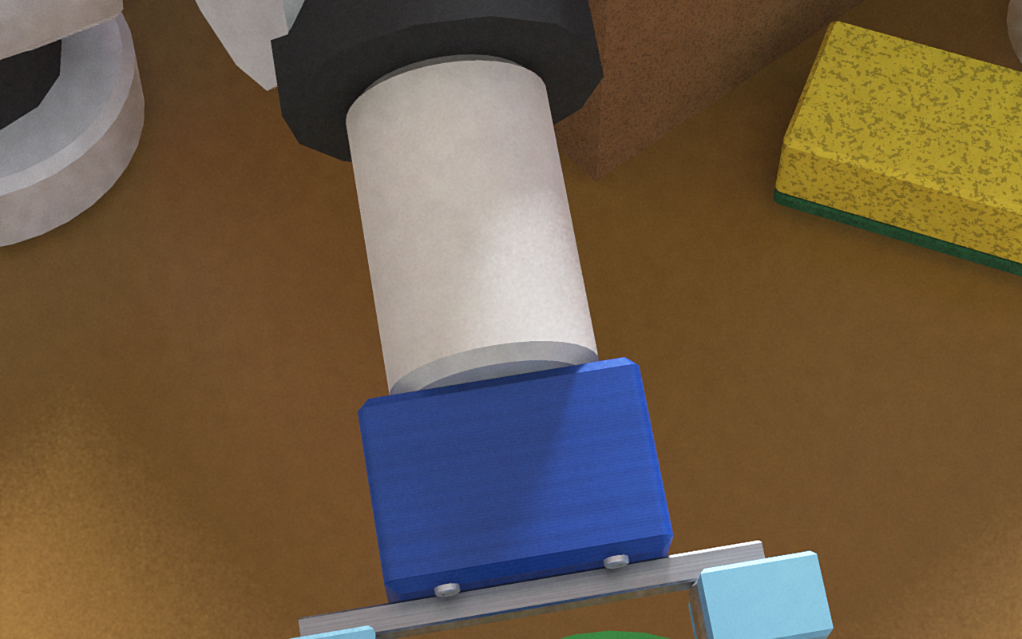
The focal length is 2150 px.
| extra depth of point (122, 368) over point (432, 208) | 29.5 cm |
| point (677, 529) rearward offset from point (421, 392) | 26.3 cm |
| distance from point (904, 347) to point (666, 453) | 9.5 cm |
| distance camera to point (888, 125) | 75.5 cm |
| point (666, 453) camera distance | 71.7 cm |
